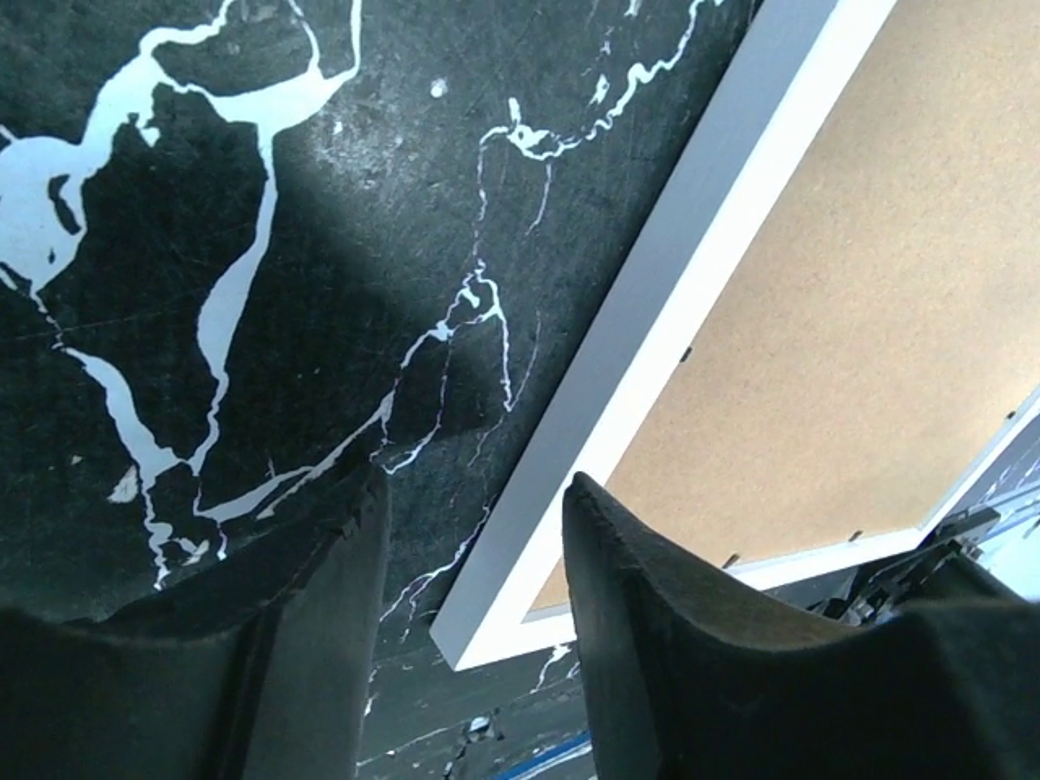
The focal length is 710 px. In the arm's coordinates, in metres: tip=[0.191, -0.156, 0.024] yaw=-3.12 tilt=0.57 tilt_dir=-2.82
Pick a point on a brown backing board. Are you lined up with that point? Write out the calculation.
Brown backing board: at (982, 202)
Spot straight below the gripper: (447, 447)
Gap right in the image: about 0.175 m
Gap up in the image: about 0.020 m
Image right, in the arm's axes = (cos(yaw), sin(yaw)) = (cos(-3.12), sin(-3.12)) = (-1.000, -0.022)
Image up, in the arm's axes = (-sin(yaw), cos(yaw)) = (0.022, -1.000)
Move = gap right * image right + gap up * image up = 0.175 * (-1.000, -0.022) + 0.020 * (0.022, -1.000) = (-0.175, -0.024) m
New position = tip + move = (0.191, -0.156) + (-0.175, -0.024) = (0.016, -0.180) m
Length of the move = sqrt((-0.175)^2 + (-0.024)^2) = 0.177 m
Lined up (within 0.02 m)? 0.177 >= 0.02, so no
